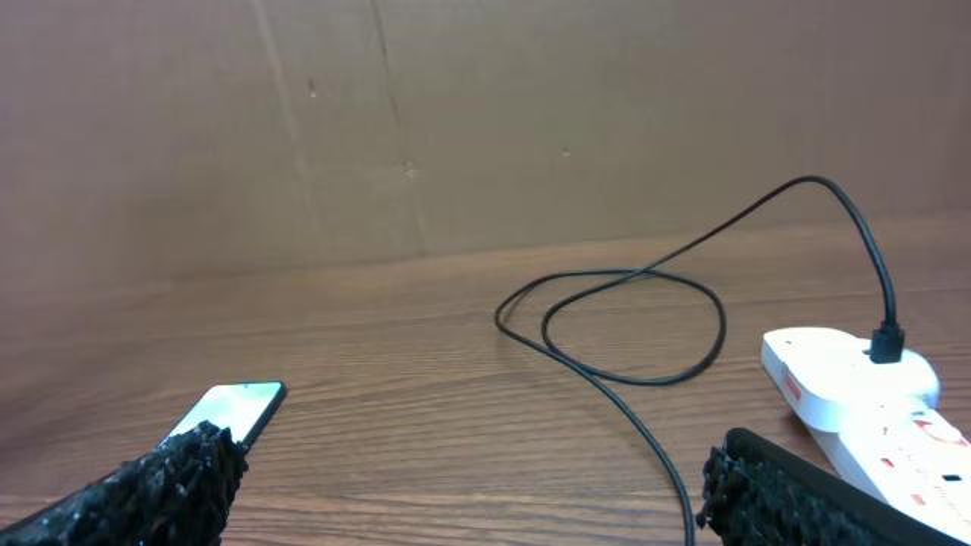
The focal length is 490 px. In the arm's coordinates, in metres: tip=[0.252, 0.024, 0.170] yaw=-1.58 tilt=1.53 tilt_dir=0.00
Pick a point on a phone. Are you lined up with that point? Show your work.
Phone: at (237, 407)
Where the gripper would land if lowered vertically: below the picture
Gap right in the picture ≈ -0.233 m
Gap up in the picture ≈ 0.243 m
Picture right, in the arm's axes = (cos(yaw), sin(yaw)) = (cos(-1.58), sin(-1.58)) = (-0.009, -1.000)
Picture up, in the arm's axes = (-sin(yaw), cos(yaw)) = (1.000, -0.009)
Move = gap right · picture right + gap up · picture up = -0.233 · (-0.009, -1.000) + 0.243 · (1.000, -0.009) = (0.245, 0.231) m
New position = tip + move = (0.252, 0.024) + (0.245, 0.231) = (0.497, 0.255) m
Length of the move = √(0.245² + 0.231²) = 0.337 m
Lined up (within 0.02 m)? 0.337 ≥ 0.02, so no
